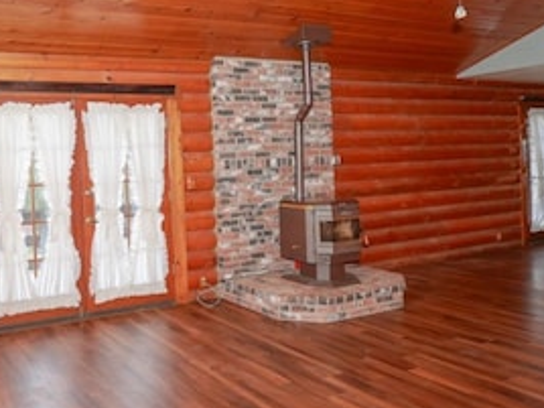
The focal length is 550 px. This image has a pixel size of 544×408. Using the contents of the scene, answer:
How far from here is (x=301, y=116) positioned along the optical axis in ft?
19.7

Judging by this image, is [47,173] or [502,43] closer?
[47,173]

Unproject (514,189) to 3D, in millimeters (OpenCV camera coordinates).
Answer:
(3477, -264, 9169)

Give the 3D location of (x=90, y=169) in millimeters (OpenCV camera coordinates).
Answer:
(-1799, -340, 5197)

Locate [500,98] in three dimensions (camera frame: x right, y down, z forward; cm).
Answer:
(325, -161, 893)

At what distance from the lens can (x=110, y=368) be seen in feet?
13.0

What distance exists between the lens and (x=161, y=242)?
5.70 metres

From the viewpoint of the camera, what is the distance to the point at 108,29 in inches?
187

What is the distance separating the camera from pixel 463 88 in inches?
334

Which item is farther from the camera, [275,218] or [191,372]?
[275,218]

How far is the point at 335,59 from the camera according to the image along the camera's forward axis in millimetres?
6833

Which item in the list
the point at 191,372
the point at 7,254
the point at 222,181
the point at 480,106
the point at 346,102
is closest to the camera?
the point at 191,372

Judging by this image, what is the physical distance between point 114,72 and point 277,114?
2017 millimetres

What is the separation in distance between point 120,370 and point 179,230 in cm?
206

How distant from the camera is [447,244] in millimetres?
8341

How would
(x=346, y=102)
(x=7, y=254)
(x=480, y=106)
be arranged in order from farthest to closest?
(x=480, y=106) > (x=346, y=102) > (x=7, y=254)

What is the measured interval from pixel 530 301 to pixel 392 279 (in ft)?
4.18

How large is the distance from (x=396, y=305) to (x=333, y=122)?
7.81 feet

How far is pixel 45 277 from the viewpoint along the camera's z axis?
499 centimetres

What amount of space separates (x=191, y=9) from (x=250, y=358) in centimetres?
299

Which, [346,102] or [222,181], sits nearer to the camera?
[222,181]

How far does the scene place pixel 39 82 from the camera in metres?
4.75

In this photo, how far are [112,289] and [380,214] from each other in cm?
371
